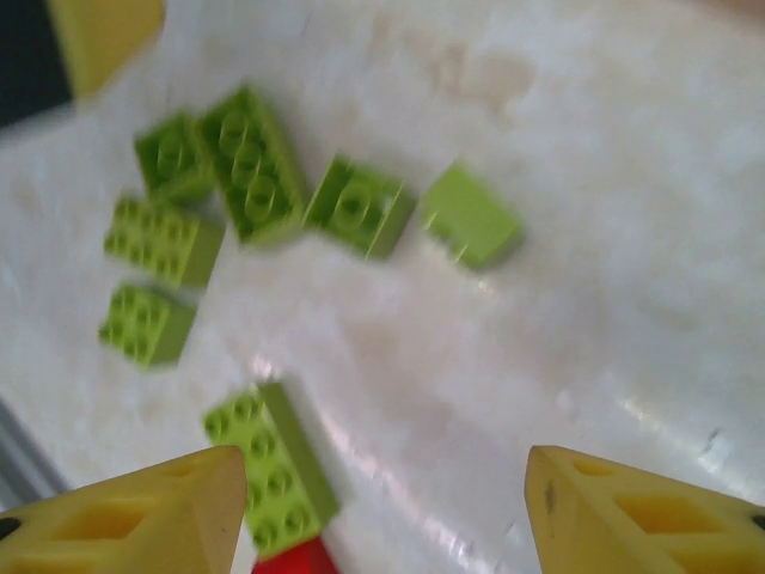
(1) What is the separation between the fingertips and the small lime green lego at (147, 325), in inches? Return JSON.
Solution: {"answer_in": 6.2}
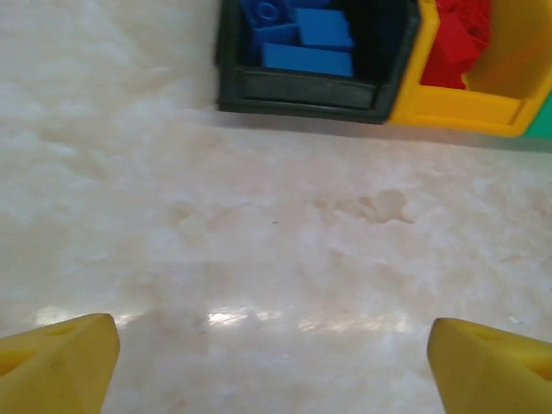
(2) What is the separation between the fingertips and the orange-yellow container at (509, 81), in inches? Return JSON.
Solution: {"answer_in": 11.5}
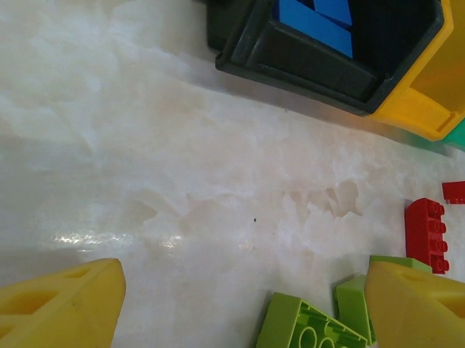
(3) What is the separation between the fingertips and the red lego at (427, 247), in inches? Return JSON.
Solution: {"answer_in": 9.0}
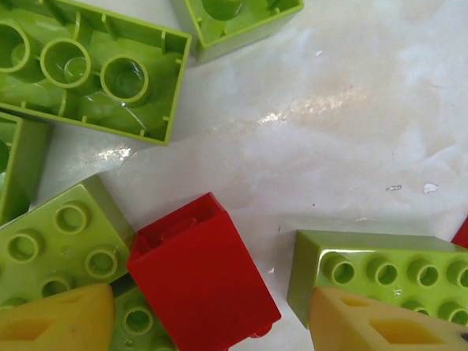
(4) What is the separation between the fingertips and the lime green brick at (417, 273), in inches? Return JSON.
Solution: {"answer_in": 2.9}
